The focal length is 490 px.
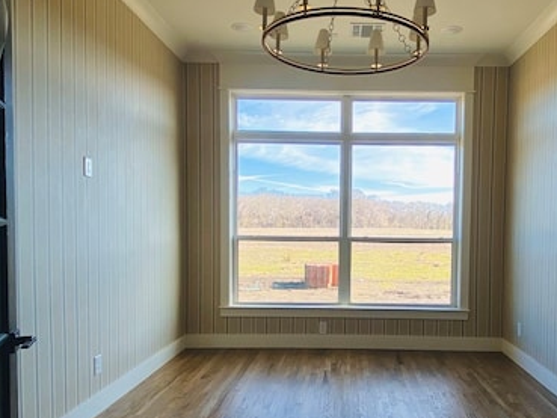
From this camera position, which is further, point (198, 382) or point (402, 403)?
point (198, 382)

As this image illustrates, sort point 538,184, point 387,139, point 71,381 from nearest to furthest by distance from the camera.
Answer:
point 71,381 → point 538,184 → point 387,139

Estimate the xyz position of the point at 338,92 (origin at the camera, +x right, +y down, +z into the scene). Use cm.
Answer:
(62, -114, 495)

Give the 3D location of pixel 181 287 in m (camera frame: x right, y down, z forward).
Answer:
(-0.92, 0.78, 4.97)

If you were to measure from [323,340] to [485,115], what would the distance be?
273 centimetres

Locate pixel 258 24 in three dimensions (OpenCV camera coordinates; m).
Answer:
(-0.14, -1.51, 4.28)

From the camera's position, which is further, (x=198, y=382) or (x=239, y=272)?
(x=239, y=272)

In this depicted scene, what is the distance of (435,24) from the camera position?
4.04 metres

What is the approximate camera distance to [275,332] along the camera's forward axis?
4.92 m

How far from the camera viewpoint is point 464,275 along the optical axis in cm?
469

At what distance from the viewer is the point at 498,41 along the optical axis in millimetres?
4349

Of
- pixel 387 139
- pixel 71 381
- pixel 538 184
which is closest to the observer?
pixel 71 381

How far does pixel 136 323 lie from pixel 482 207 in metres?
3.30

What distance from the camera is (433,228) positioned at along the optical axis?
16.0ft

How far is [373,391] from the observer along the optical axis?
11.5ft

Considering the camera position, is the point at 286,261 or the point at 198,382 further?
the point at 286,261

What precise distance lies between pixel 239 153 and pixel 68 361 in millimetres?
2730

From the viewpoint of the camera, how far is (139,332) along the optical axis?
157 inches

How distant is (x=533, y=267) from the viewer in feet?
12.8

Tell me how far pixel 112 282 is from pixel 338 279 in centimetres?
226

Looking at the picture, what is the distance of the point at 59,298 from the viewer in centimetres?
289

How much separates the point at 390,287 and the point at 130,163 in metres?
2.69

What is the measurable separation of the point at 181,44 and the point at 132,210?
1.81m
